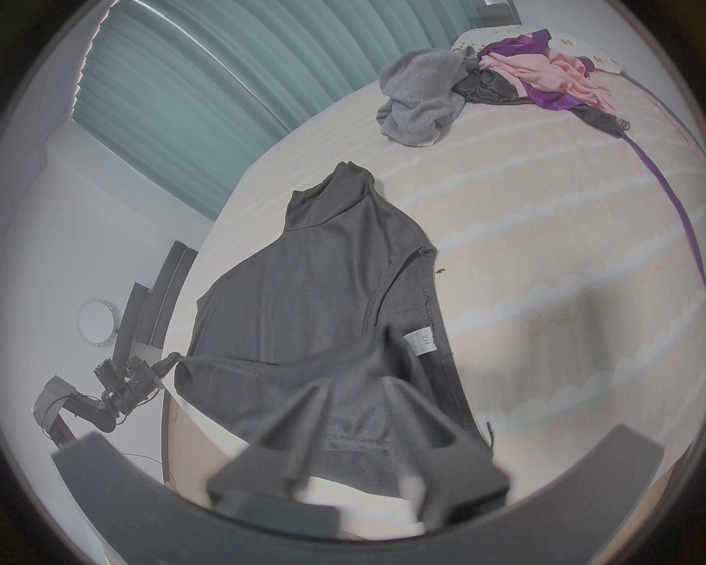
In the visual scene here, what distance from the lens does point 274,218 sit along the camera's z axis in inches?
16.16

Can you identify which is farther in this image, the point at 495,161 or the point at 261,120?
the point at 261,120

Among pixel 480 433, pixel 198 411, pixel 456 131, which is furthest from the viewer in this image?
pixel 198 411

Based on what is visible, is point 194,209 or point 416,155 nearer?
point 416,155

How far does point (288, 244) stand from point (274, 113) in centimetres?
154.7

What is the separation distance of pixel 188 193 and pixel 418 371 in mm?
2902

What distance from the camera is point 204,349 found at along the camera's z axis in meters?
0.34

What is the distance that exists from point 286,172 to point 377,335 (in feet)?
1.96

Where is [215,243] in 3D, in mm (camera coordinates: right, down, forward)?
(-578, -166, 690)

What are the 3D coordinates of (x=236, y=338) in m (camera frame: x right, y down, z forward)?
(-0.199, 0.095, 0.288)

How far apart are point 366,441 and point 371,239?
0.19 metres

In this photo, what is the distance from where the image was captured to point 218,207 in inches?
80.02

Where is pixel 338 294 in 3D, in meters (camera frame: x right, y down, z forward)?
(-0.015, 0.012, 0.207)

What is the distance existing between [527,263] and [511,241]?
0.03 meters

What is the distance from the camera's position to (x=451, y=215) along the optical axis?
17.9 cm

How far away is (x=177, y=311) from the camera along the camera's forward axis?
2.221ft

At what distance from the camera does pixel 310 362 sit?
0.19m

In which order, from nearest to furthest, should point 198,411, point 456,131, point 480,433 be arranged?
1. point 480,433
2. point 456,131
3. point 198,411

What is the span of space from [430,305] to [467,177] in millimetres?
161

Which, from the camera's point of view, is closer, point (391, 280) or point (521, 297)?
point (521, 297)

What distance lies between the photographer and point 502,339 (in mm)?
115

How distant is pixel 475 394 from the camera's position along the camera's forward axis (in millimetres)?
110

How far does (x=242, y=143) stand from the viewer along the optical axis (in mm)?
1310
